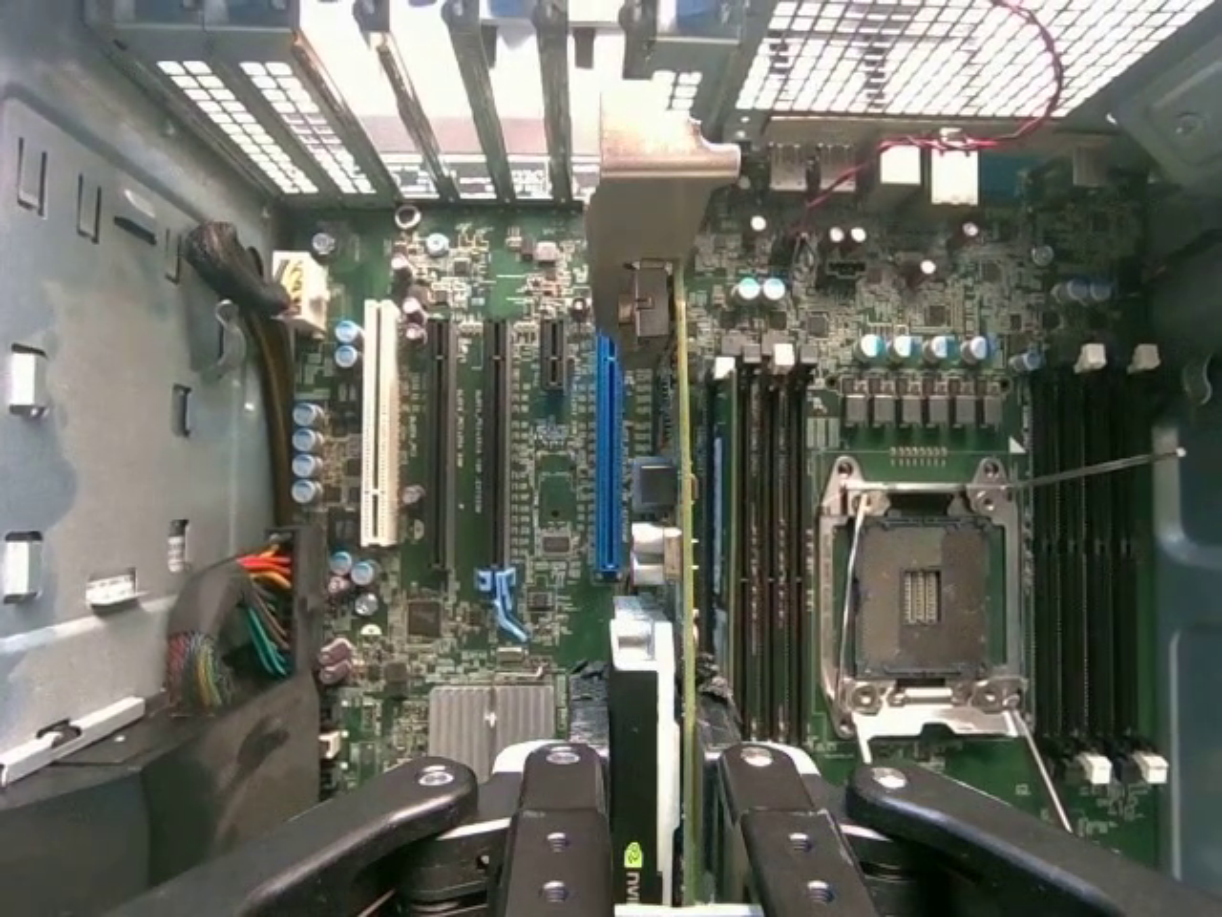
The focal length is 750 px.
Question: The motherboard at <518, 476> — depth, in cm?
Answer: 27.5 cm

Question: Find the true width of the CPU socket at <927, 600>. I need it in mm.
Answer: 78 mm

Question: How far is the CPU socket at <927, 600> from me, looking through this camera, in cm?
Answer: 27.7 cm

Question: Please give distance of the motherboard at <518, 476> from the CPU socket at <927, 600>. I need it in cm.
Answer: 15.8 cm

